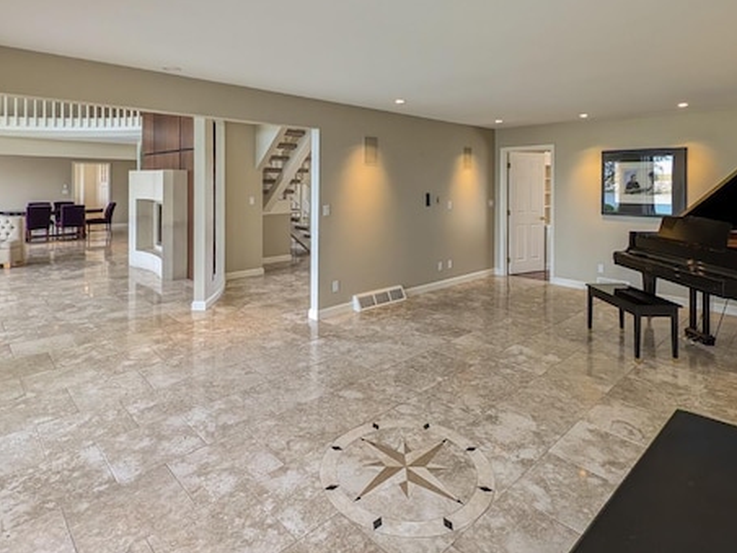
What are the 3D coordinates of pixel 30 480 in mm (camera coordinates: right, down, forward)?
(-1690, 1018, 2497)

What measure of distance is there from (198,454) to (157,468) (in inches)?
8.5

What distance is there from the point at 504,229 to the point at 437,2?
5944 millimetres

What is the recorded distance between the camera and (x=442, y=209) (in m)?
7.30

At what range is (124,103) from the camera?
409cm

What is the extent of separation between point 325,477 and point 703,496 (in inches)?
74.0

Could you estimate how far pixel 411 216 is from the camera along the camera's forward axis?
6.82m

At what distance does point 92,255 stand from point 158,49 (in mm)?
8030

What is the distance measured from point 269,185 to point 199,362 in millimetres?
5437

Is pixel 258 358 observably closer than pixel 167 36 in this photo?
No

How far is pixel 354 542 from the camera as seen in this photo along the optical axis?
2044mm

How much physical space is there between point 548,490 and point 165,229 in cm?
677

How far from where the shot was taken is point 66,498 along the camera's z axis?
235cm

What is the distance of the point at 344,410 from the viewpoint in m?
3.29

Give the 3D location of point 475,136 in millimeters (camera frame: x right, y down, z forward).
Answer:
(1679, -2203, 7713)

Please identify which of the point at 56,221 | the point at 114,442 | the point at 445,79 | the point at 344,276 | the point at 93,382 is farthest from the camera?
the point at 56,221

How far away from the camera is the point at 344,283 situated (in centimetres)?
602

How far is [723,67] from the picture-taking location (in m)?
3.94

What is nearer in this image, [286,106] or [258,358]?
[258,358]

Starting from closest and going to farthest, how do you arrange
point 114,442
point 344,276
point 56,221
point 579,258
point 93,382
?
point 114,442, point 93,382, point 344,276, point 579,258, point 56,221

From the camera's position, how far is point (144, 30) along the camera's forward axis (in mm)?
3161

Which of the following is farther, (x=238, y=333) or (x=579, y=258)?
(x=579, y=258)

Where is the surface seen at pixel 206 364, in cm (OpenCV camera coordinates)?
(-136, 74, 416)
